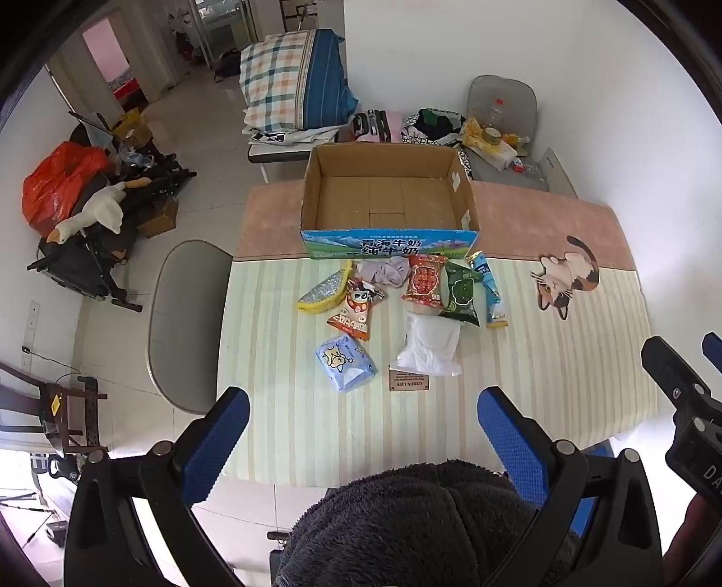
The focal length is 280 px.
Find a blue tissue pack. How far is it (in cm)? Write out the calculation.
Location: (345, 364)
Endpoints: (331, 339), (361, 384)
Span in the image = sqrt((361 - 331)^2 + (384 - 339)^2) = 54 px
Physical span ≈ 9.7 cm
Distance = focal length * physical span / span in the image = 280 * 9.7 / 54 = 50.3 cm
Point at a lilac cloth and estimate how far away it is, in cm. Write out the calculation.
Location: (386, 273)
Endpoints: (355, 272), (409, 272)
Span in the image = 409 - 355 = 54 px
Physical span ≈ 10.2 cm
Distance = focal length * physical span / span in the image = 280 * 10.2 / 54 = 52.9 cm
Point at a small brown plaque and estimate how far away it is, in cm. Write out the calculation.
Location: (409, 383)
Endpoints: (388, 380), (428, 379)
Span in the image = sqrt((428 - 388)^2 + (380 - 379)^2) = 40 px
Physical span ≈ 7.4 cm
Distance = focal length * physical span / span in the image = 280 * 7.4 / 40 = 51.8 cm
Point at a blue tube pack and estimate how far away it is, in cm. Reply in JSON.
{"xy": [488, 289], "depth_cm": 53.4}
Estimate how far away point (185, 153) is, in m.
1.775
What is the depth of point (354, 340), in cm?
51.2
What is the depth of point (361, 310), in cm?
50.1
